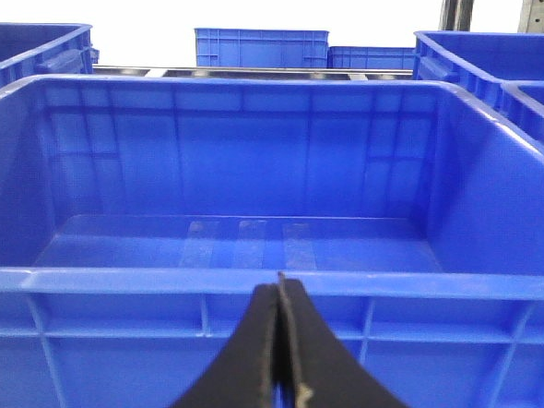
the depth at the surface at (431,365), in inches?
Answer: Depth: 8.4in.
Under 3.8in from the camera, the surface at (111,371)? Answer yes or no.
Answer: no
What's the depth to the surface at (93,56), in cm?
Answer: The depth is 73.7cm.
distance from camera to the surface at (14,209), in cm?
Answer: I'd say 41.1cm.
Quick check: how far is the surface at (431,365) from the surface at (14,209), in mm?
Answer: Around 370mm, point to point.
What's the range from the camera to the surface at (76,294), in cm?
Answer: About 18.8cm.
